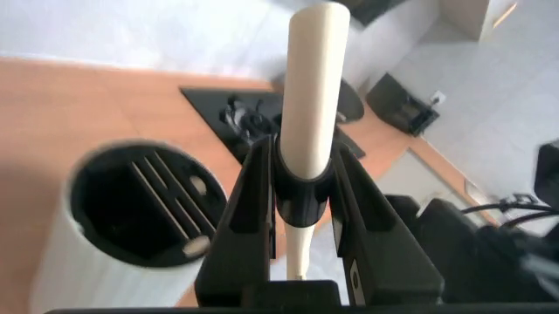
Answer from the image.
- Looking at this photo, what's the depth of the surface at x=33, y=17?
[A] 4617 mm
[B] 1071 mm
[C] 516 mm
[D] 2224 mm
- [C]
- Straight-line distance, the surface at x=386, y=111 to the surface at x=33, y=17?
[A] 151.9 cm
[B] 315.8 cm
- [A]
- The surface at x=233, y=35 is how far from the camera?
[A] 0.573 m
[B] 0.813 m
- [B]
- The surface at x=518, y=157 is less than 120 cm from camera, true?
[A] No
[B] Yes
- [A]
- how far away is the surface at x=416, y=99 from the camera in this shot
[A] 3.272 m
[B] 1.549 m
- [B]
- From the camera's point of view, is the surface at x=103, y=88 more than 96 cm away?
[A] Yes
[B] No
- [B]
